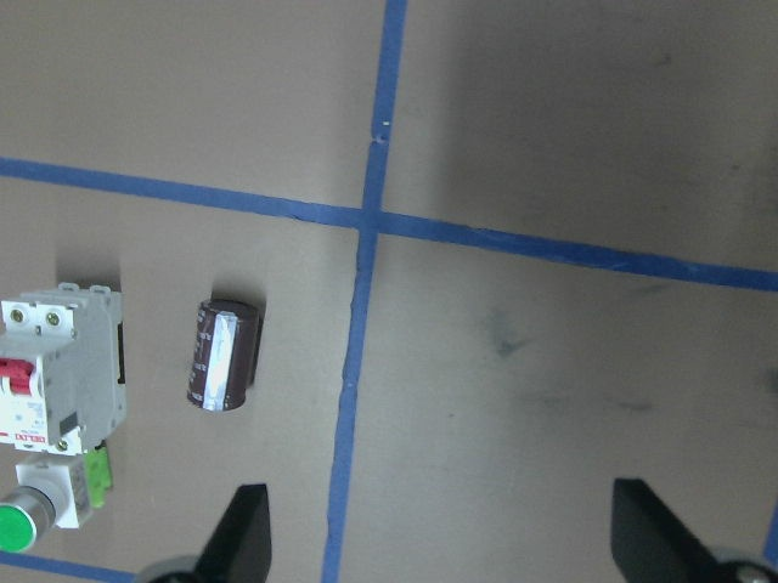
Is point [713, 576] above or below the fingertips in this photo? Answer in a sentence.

Point [713, 576] appears below the fingertips in the photo.

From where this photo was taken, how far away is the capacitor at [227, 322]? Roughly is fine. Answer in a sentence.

In camera coordinates, the capacitor at [227, 322] has a depth of 27 cm.

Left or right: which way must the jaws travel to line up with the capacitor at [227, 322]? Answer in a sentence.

Relative to my fingers, the capacitor at [227, 322] is on my left.

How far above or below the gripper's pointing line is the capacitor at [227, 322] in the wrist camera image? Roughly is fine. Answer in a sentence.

Looking through the wrist camera, the vertical separation between the gripper's forward line and the capacitor at [227, 322] is 3 cm up.

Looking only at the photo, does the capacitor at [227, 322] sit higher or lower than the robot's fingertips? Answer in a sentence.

In the photo, the capacitor at [227, 322] appears higher than the robot's fingertips.

